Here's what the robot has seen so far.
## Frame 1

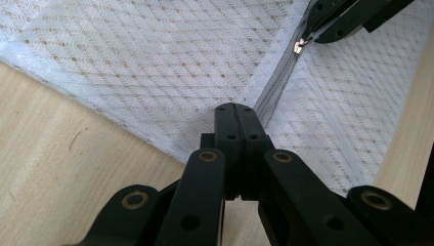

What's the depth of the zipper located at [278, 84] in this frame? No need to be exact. around 12 centimeters
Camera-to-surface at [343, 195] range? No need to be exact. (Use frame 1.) around 12 centimeters
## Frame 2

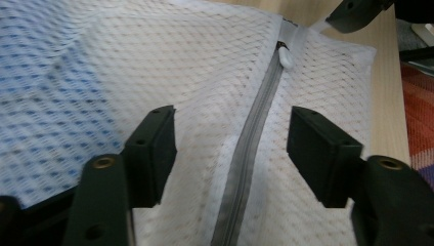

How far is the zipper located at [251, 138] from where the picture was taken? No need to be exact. around 14 centimeters
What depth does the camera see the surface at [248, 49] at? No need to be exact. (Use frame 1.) around 12 centimeters
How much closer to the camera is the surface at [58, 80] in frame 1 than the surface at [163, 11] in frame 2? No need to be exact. 7 centimeters
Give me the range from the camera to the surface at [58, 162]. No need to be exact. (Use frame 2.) around 11 centimeters
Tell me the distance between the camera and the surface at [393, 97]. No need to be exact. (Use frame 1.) around 13 centimeters
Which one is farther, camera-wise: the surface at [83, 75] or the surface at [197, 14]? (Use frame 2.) the surface at [197, 14]
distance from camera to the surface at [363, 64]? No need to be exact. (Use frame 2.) around 17 centimeters
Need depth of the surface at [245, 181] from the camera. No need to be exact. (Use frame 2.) around 13 centimeters
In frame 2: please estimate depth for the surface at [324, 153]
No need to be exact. around 7 centimeters
